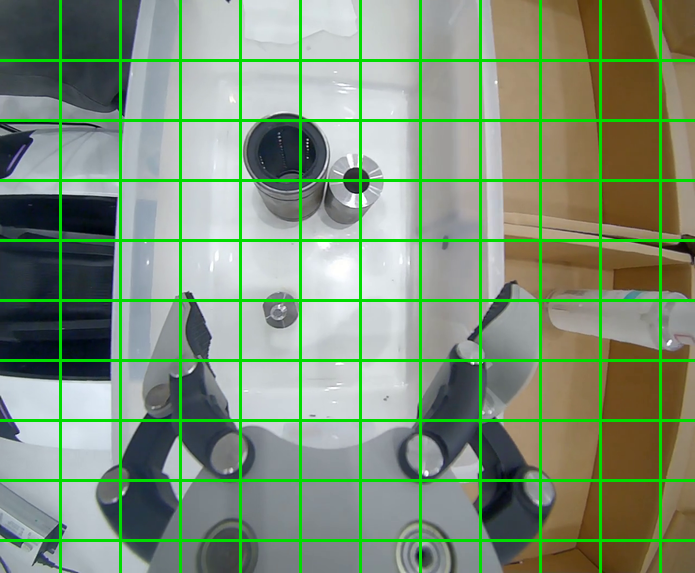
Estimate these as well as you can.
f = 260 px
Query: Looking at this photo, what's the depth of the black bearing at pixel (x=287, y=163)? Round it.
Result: 8 inches
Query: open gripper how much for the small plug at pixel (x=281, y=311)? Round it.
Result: 1 inch
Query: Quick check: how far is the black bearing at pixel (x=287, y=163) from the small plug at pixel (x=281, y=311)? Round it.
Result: 4 inches
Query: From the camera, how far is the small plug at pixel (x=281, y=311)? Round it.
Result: 7 inches
